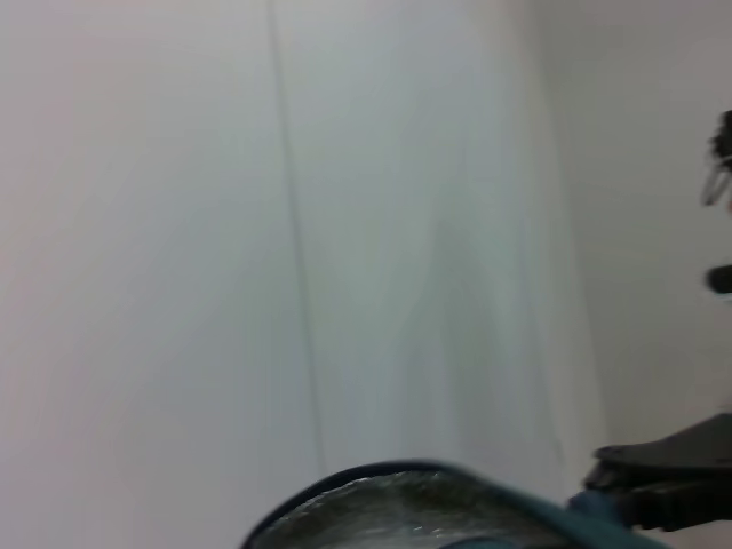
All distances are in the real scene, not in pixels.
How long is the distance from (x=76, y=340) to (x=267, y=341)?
0.19 m

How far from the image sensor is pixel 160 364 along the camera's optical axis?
519mm

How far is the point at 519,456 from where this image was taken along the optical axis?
3.515 feet

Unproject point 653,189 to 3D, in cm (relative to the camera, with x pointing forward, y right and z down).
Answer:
(150.0, 62.9, -18.9)

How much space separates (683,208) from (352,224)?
973 millimetres

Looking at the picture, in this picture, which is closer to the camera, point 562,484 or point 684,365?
point 562,484

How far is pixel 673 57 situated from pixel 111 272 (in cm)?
140.1

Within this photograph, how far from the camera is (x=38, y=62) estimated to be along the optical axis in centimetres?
47.9

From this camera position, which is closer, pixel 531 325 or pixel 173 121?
pixel 173 121

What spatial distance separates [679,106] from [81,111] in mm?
1344

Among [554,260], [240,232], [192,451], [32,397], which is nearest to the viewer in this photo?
[32,397]

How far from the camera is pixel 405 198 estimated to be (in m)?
0.91

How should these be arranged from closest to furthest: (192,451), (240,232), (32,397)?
(32,397) < (192,451) < (240,232)

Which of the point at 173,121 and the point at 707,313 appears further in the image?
the point at 707,313

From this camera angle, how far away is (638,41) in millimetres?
1545

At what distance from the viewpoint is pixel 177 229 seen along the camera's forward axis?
557 mm

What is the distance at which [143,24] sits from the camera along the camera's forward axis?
0.57 meters

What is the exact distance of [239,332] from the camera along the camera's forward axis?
595mm

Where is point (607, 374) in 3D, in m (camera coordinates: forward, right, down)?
(1.510, 0.536, 0.209)

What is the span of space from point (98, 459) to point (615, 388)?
1.27 meters

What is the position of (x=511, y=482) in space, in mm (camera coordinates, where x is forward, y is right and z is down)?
(1028, 224, 300)

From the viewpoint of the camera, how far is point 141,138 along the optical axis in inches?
21.39

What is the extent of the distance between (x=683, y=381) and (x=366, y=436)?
96.6 centimetres
